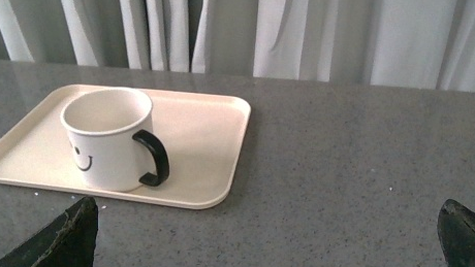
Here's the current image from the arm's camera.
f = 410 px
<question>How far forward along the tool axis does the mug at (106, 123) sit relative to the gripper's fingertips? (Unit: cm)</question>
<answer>34.0 cm more.</answer>
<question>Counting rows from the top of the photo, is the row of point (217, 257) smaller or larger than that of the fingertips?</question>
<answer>The row number is larger for point (217, 257).</answer>
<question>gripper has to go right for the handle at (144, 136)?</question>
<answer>no</answer>
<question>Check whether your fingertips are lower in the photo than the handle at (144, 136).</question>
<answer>Yes.</answer>
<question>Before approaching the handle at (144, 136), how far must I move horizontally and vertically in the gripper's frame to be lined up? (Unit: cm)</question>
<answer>It's 10.1 cm left and 15.5 cm down in the gripper's frame.</answer>
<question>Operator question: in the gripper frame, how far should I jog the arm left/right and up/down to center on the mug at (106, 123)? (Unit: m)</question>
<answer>The in-plane displacement from the gripper axis to the mug at (106, 123) amounts to 0.160 m left and 0.178 m down.</answer>
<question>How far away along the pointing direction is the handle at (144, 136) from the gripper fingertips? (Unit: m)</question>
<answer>Still 0.276 m.</answer>
